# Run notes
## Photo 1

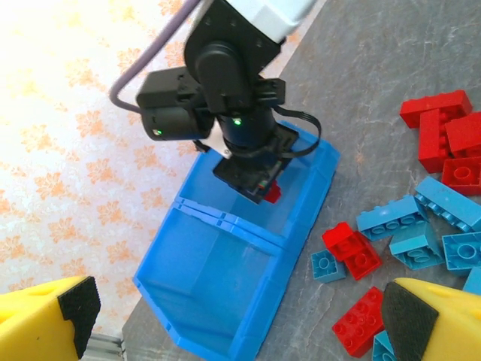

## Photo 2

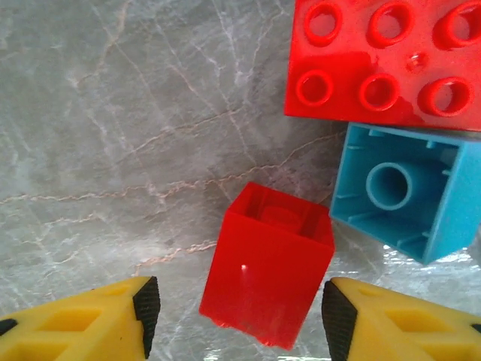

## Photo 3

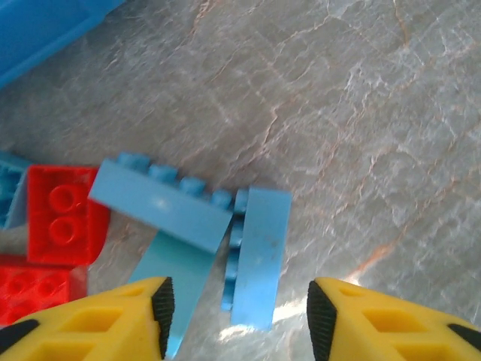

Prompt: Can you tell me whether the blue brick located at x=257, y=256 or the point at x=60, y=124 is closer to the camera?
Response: The blue brick located at x=257, y=256.

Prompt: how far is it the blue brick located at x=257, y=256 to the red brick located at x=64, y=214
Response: 9.8 centimetres.

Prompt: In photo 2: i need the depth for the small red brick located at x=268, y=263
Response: 8.3 centimetres.

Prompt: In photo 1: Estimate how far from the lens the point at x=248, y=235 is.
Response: 36.1 centimetres.

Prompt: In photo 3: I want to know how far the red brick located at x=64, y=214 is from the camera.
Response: 14.7 centimetres.

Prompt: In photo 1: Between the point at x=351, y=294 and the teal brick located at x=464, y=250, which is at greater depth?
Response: The point at x=351, y=294.

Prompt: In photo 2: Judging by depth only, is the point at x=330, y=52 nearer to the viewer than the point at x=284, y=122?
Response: Yes.

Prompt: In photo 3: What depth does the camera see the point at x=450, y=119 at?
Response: 15.5 centimetres.

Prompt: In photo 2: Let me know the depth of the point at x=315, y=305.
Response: 12.0 centimetres.

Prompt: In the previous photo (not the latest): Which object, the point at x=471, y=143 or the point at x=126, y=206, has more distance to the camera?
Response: The point at x=126, y=206.

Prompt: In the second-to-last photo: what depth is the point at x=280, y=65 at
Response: 9.9 centimetres.

